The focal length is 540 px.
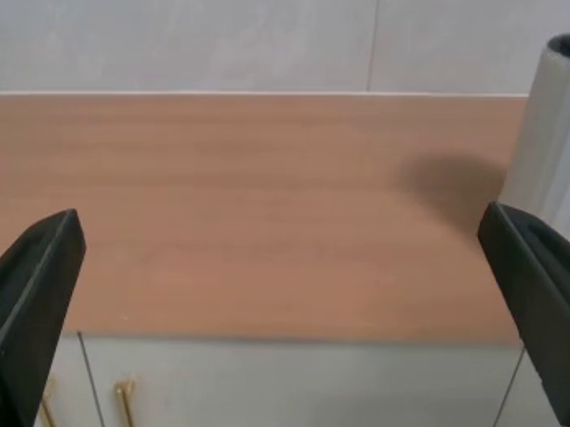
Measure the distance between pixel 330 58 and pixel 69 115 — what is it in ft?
1.48

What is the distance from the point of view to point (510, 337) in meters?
0.45

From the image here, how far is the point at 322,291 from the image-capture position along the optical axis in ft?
1.61

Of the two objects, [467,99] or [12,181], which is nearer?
[12,181]

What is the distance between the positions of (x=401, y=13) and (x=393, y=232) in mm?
493

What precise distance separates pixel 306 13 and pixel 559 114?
55.6cm

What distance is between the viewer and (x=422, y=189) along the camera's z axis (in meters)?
0.67

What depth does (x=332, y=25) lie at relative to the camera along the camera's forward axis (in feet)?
3.02

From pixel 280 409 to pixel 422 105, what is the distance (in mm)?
613

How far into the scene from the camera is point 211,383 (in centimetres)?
49.1

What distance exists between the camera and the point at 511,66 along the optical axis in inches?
38.37

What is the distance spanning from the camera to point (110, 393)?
0.50 metres

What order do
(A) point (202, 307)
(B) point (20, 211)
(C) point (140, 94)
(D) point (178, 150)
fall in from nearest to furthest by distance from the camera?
(A) point (202, 307)
(B) point (20, 211)
(D) point (178, 150)
(C) point (140, 94)

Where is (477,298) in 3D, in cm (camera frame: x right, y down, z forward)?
(17.3, 7.7, 49.0)

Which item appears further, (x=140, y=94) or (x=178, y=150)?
(x=140, y=94)

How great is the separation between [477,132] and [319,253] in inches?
16.73

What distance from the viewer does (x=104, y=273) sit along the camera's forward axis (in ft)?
1.64

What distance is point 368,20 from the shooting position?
92.1 centimetres

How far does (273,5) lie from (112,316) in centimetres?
63.5

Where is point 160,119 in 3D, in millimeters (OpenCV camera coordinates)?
(-201, -151, 853)

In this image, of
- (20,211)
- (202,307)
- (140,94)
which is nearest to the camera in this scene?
(202,307)

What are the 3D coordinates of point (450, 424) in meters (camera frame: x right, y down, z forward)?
(0.168, 0.214, 0.539)

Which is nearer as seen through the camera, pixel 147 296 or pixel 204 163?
pixel 147 296
